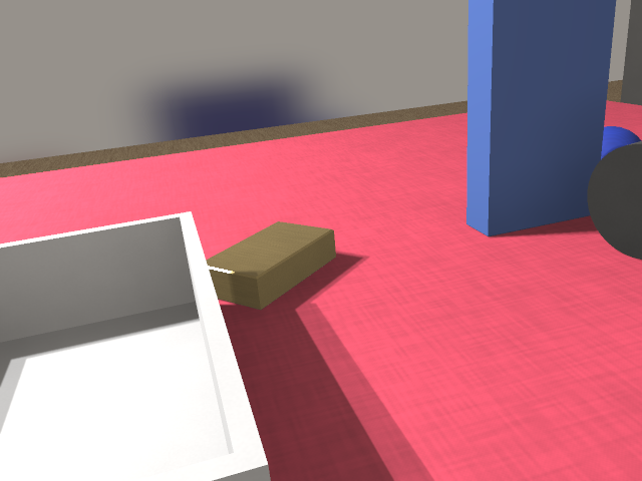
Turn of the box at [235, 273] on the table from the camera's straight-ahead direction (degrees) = 35
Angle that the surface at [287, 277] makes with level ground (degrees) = 90
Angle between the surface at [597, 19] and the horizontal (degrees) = 90
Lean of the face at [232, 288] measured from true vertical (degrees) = 0
